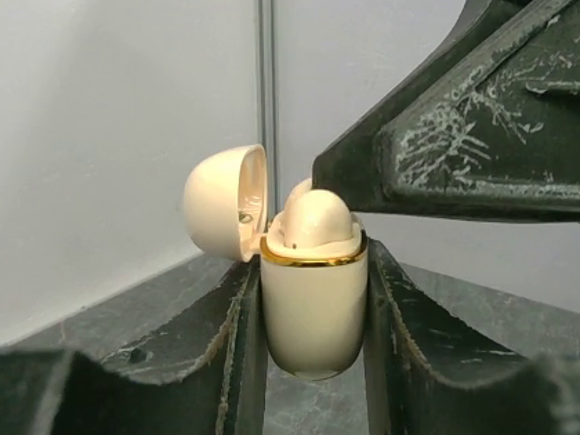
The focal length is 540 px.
> Am I right that the surface at x=292, y=402 is closer to the camera than the surface at x=140, y=11, or not? Answer in JSON.
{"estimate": true}
> Camera-to-surface at x=319, y=148 range (centimetres)? A rough figure will do. Answer in JSON.
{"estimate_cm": 97}
> depth of the surface at x=303, y=20
Report lengths in centimetres. A rough figure will do. Answer in JSON.
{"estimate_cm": 91}
> Need depth of the surface at x=352, y=423 from the camera. Report lengths in centimetres. A rough figure will do. Answer in JSON.
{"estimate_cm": 55}
> Depth ordering question: the surface at x=314, y=209 in front of the surface at x=116, y=276 relative to the camera? Answer in JSON.
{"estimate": true}
> What is the Euclidean distance between the surface at x=116, y=276 and the surface at x=303, y=20 (centimetres)? A rough figure will do. Answer in JSON.
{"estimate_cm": 52}
